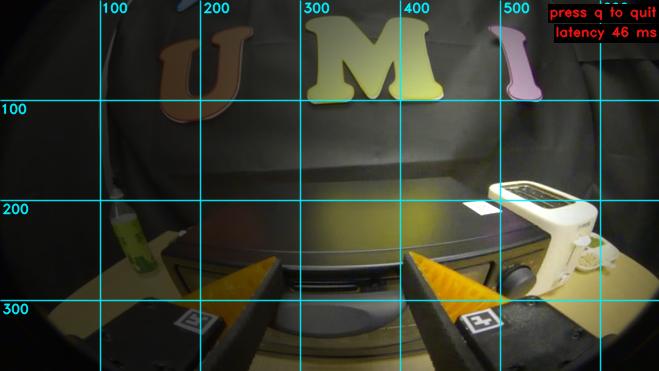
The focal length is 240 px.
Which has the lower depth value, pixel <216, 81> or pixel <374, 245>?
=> Pixel <374, 245>
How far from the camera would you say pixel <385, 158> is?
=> 53.6 cm
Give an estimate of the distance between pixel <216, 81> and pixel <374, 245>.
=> 59.5 cm
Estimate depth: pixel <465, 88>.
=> 49.3 cm
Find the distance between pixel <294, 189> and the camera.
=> 33.5 cm
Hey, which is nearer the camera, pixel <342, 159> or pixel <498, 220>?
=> Pixel <498, 220>
